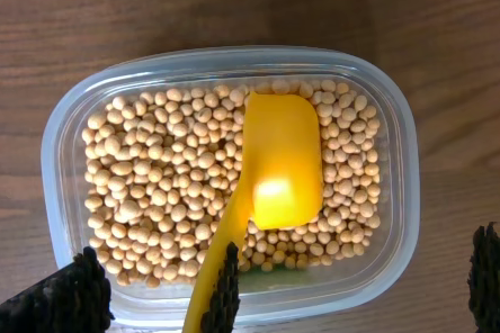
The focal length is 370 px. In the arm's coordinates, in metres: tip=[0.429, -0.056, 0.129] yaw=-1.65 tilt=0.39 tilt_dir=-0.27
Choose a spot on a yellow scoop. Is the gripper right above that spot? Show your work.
Yellow scoop: at (277, 194)
Spot straight below the gripper: (267, 222)
Offset right in the picture ≈ 0.004 m
Offset up in the picture ≈ 0.013 m
Picture right, in the arm's axes = (cos(yaw), sin(yaw)) = (cos(-1.65), sin(-1.65)) = (-0.079, -0.997)
Picture up, in the arm's axes = (-sin(yaw), cos(yaw)) = (0.997, -0.079)
Move = offset right × picture right + offset up × picture up = 0.004 × (-0.079, -0.997) + 0.013 × (0.997, -0.079) = (0.013, -0.005) m
Goal = tip + move = (0.429, -0.056) + (0.013, -0.005) = (0.442, -0.061) m
Length of the move = √(0.013² + (-0.005)²) = 0.014 m
Lined up (within 0.02 m)? 0.014 < 0.02, so yes
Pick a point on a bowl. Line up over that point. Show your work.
Bowl: at (285, 295)
Spot straight below the gripper: (267, 222)
Offset right in the picture ≈ 0.009 m
Offset up in the picture ≈ -0.036 m
Picture right, in the arm's axes = (cos(yaw), sin(yaw)) = (cos(-1.65), sin(-1.65)) = (-0.079, -0.997)
Picture up, in the arm's axes = (-sin(yaw), cos(yaw)) = (0.997, -0.079)
Move = offset right × picture right + offset up × picture up = 0.009 × (-0.079, -0.997) + (-0.036) × (0.997, -0.079) = (-0.037, -0.006) m
Goal = tip + move = (0.429, -0.056) + (-0.037, -0.006) = (0.392, -0.062) m
Length of the move = √((-0.037)² + (-0.006)²) = 0.037 m
Lined up before moving (within 0.02 m)? 0.037 ≥ 0.02, so no
